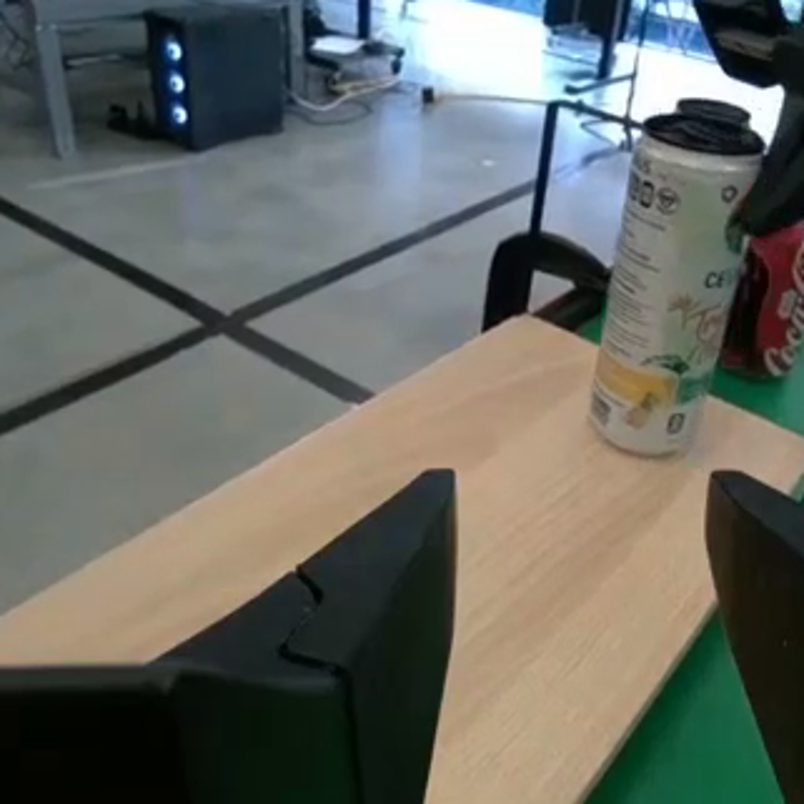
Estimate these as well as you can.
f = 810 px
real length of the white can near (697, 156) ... 7 inches
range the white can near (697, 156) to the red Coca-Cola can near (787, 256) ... 9 inches
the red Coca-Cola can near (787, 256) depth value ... 21 inches
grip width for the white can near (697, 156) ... 2 inches
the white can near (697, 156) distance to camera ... 14 inches
